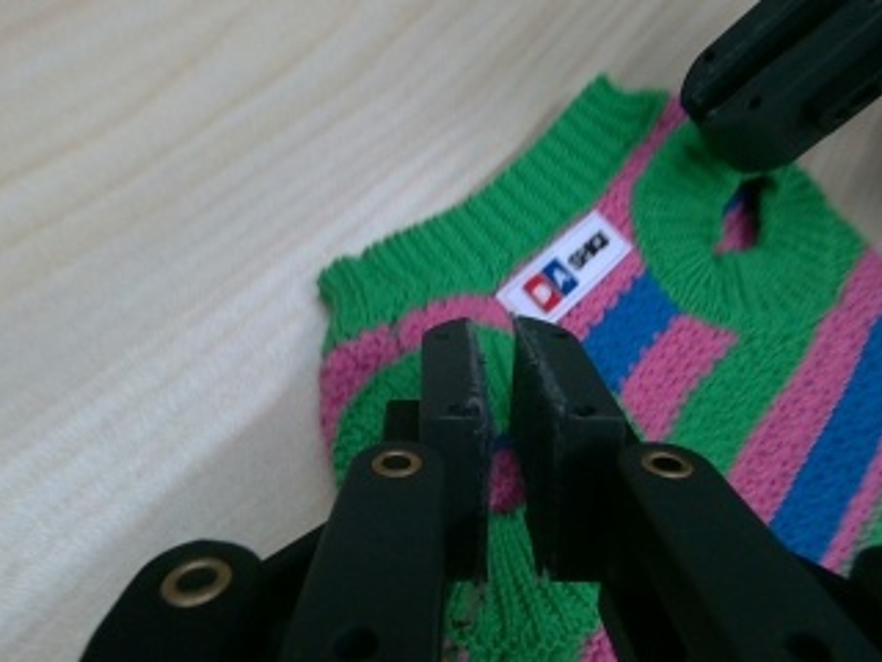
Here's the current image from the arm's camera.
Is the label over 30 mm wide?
no
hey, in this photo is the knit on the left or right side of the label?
right
